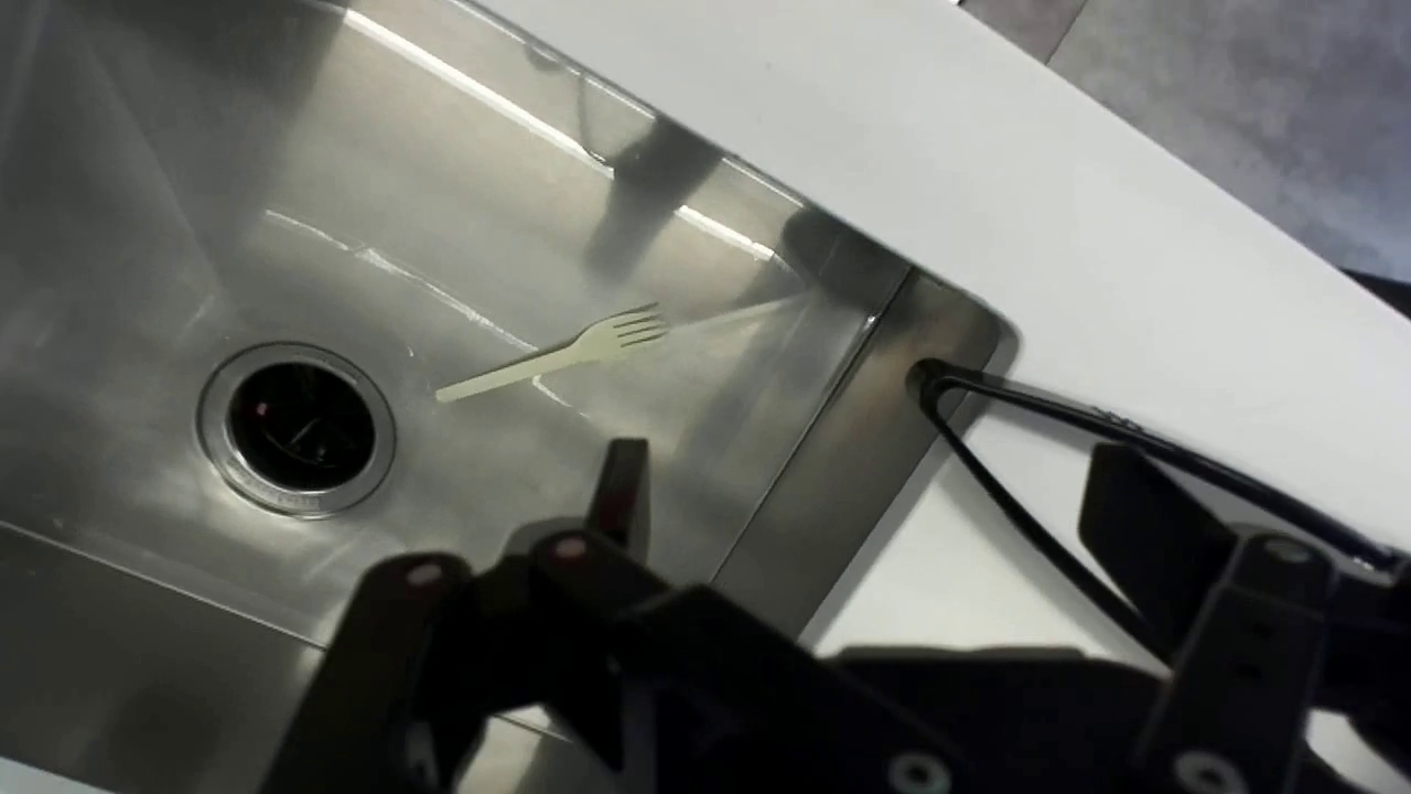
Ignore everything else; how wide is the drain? Approx. 0.119 m
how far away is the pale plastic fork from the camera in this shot Approx. 0.500 m
